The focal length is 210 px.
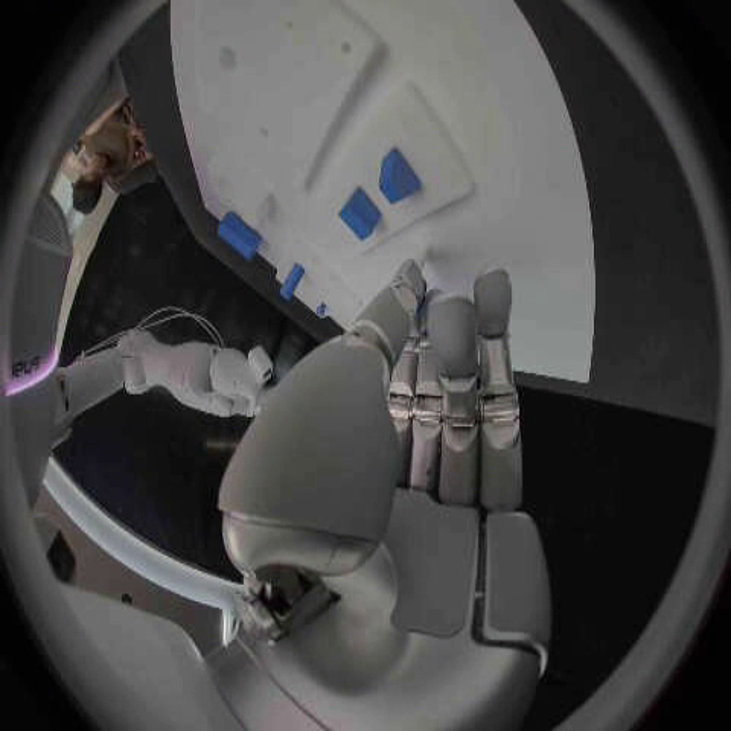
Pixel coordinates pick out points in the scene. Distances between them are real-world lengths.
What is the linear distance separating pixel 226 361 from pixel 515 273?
0.45 meters

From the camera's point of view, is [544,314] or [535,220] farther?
[544,314]

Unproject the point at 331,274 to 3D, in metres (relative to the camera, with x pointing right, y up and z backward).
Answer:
(-0.043, 0.086, -0.230)

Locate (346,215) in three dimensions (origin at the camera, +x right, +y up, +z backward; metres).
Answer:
(-0.013, 0.073, -0.111)

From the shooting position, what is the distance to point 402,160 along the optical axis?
81 millimetres

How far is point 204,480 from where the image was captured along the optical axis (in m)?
1.01

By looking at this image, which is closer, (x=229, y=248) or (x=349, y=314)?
(x=349, y=314)

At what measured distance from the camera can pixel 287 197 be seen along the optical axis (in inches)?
6.07

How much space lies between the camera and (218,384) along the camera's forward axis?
336 mm

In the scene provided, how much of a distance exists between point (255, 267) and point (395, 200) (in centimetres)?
45.0

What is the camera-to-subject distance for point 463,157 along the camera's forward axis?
7.1 centimetres

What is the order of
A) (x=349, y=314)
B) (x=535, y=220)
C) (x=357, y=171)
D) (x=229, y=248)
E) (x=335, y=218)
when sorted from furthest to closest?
(x=229, y=248)
(x=349, y=314)
(x=335, y=218)
(x=357, y=171)
(x=535, y=220)

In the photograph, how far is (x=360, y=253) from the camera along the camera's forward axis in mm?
171

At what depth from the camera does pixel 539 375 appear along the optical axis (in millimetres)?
161

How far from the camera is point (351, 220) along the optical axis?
113 mm

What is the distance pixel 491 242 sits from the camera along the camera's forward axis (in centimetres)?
10.0

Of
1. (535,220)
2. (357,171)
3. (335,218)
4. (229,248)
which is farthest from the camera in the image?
(229,248)

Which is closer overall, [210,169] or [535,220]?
[535,220]

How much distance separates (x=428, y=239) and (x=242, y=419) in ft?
4.43

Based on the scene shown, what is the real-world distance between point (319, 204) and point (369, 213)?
0.200ft

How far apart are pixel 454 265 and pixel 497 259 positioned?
32mm

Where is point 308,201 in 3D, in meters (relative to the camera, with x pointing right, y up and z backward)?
(-0.050, 0.111, -0.149)

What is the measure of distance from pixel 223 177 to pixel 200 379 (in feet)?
1.01
